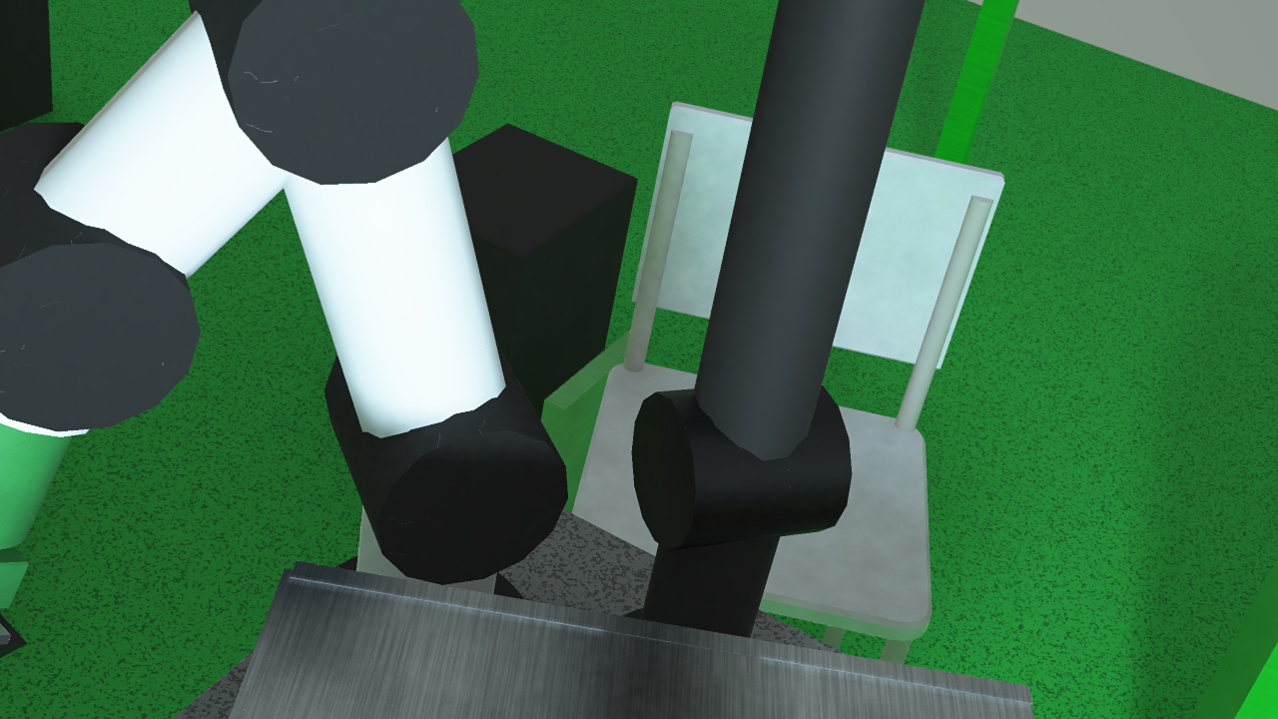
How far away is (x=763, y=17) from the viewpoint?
4.528 meters

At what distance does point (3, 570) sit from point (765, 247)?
418 millimetres

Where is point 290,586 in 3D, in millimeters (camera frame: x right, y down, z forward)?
(-139, 90, 618)

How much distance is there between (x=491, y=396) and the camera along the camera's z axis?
0.839 metres

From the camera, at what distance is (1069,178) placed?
3.983 m

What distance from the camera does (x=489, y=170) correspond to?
247.1 centimetres

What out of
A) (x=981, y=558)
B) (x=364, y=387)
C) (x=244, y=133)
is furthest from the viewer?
(x=981, y=558)

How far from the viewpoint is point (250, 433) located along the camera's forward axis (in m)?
2.586

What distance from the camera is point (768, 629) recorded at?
1.062 meters

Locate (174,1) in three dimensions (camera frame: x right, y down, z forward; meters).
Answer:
(-1.172, -0.903, 3.917)

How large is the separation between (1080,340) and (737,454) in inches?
104.08

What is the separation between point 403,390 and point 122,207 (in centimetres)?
17.0

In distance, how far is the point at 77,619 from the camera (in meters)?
2.188

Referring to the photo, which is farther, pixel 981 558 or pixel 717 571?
pixel 981 558

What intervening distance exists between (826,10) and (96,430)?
2078 mm

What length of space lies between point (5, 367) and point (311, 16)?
233 millimetres

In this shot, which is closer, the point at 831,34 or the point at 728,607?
the point at 831,34

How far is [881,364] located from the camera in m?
3.099

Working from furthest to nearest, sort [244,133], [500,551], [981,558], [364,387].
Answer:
[981,558], [500,551], [364,387], [244,133]

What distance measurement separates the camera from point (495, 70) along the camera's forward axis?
3.914 m

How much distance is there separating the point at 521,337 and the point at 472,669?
180.0cm

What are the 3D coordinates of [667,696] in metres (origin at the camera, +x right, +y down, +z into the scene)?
(0.011, 0.131, 0.605)

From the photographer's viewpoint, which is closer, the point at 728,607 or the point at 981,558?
the point at 728,607
